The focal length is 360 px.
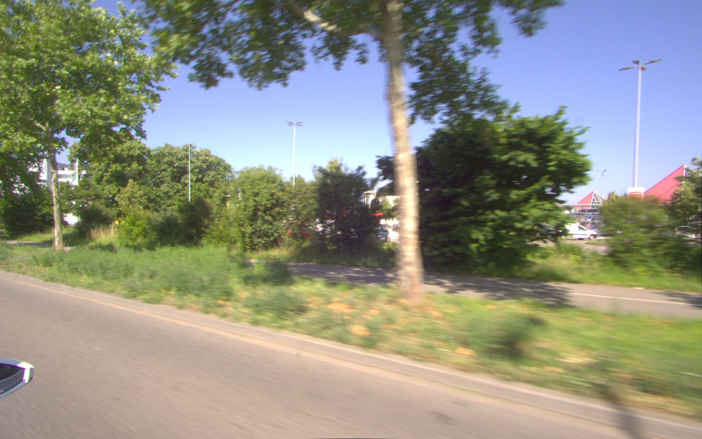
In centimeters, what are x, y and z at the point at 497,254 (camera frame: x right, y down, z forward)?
(445, 82, 1096)

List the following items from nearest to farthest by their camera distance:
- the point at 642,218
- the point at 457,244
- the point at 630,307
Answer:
the point at 630,307, the point at 642,218, the point at 457,244

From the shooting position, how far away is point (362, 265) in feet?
43.9

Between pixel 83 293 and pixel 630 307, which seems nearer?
pixel 630 307

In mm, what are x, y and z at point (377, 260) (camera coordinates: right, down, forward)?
(1022, 1275, 14059)

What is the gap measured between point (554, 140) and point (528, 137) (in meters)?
1.04

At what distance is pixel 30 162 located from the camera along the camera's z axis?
26.5m

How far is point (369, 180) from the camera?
16401 mm

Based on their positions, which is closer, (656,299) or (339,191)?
(656,299)

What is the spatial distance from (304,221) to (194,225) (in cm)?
856

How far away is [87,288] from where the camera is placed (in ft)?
26.1

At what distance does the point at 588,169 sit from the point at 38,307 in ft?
46.0

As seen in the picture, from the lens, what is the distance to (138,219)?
25.8 meters

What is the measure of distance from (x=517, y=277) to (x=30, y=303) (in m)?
11.6

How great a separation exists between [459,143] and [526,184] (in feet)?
10.7

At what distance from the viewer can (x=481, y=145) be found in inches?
434

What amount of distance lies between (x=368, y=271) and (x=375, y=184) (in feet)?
17.2

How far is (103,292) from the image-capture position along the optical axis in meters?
7.52

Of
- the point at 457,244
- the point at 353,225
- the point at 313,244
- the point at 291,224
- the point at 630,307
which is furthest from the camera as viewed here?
the point at 291,224

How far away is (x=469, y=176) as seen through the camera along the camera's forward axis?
481 inches

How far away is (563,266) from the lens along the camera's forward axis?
11097 mm

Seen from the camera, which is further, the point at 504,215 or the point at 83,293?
the point at 504,215

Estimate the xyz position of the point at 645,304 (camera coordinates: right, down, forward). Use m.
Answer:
(5.80, 1.49, 7.08)
